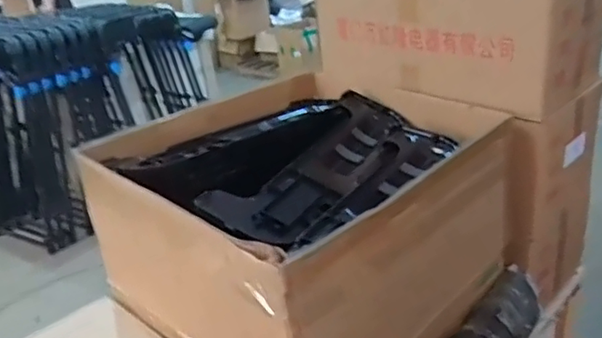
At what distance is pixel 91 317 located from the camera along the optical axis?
110.2 centimetres

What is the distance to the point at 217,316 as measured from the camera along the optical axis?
2.732 ft

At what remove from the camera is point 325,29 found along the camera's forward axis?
50.79 inches

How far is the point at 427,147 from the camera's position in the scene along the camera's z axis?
3.327 feet

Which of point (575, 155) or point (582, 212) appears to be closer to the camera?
point (575, 155)

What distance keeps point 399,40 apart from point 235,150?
1.371 ft

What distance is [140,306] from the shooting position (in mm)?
1041

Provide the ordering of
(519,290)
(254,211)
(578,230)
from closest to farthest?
(254,211) → (519,290) → (578,230)

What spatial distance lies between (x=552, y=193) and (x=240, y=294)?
0.748 m

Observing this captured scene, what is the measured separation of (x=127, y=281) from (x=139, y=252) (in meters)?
0.109

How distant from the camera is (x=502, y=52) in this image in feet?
3.286

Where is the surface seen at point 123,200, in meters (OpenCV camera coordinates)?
(-0.260, 0.046, 0.906)

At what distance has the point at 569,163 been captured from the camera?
1.170 m

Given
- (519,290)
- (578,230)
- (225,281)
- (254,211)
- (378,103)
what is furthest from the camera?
(578,230)

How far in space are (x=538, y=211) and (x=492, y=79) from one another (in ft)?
1.017

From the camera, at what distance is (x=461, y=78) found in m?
1.086

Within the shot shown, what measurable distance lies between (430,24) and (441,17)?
1.13 inches

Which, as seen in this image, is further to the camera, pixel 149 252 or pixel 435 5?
pixel 435 5

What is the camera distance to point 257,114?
1307 millimetres

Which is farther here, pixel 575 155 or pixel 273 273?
pixel 575 155

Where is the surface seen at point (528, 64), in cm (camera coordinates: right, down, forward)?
(40.9, -18.9, 97.4)

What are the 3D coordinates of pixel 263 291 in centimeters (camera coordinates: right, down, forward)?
(-4.2, 14.6, 69.8)

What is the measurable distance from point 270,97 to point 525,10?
60.2cm
